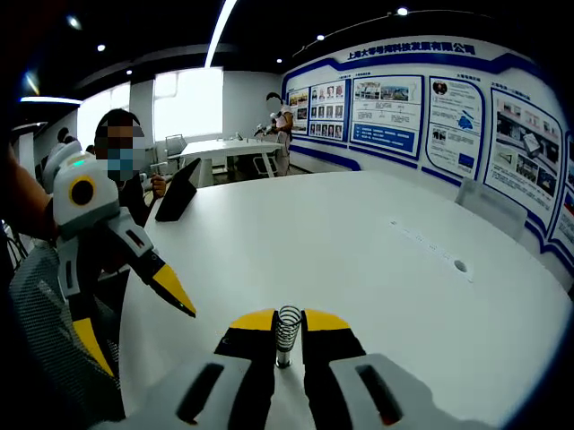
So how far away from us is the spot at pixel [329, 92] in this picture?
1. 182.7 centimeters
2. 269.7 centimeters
2.

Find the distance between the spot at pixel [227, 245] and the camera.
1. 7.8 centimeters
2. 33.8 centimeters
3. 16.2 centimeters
2.

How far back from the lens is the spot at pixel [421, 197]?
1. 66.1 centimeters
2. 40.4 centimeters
1.

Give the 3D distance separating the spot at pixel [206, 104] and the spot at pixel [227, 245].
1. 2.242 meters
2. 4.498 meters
2.

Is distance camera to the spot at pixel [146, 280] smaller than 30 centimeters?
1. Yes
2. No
1.

